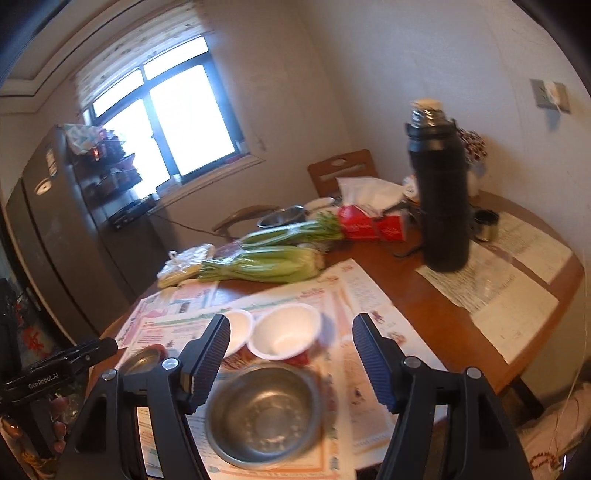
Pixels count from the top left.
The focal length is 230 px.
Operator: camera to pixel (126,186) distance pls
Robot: 1006 mm
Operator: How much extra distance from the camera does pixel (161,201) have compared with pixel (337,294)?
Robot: 974 mm
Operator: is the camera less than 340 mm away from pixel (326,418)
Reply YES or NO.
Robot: YES
